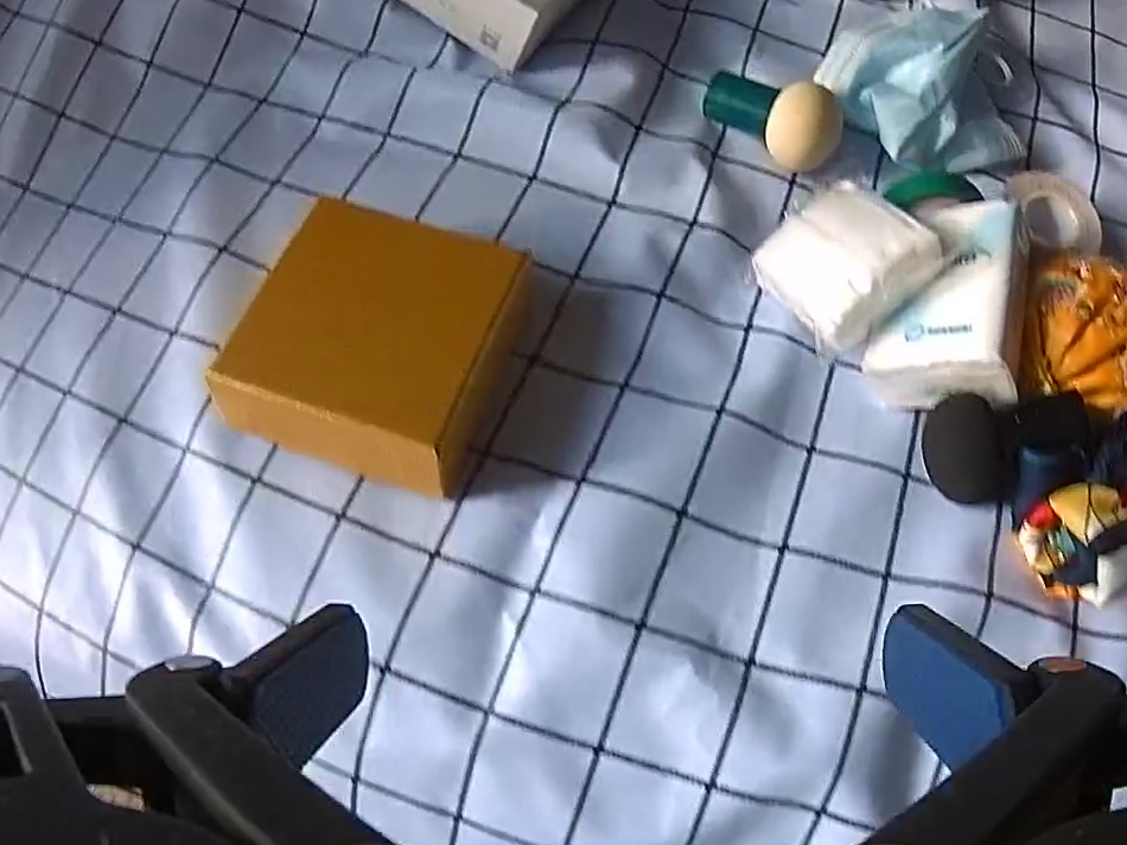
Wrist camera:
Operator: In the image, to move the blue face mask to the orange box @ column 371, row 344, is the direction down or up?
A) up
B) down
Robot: B
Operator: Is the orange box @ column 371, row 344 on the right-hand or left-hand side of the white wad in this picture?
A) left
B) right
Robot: A
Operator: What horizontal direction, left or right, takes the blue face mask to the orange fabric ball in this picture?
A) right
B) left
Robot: A
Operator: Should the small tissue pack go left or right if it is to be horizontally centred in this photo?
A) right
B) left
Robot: B
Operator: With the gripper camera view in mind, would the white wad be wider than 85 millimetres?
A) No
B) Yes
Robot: A
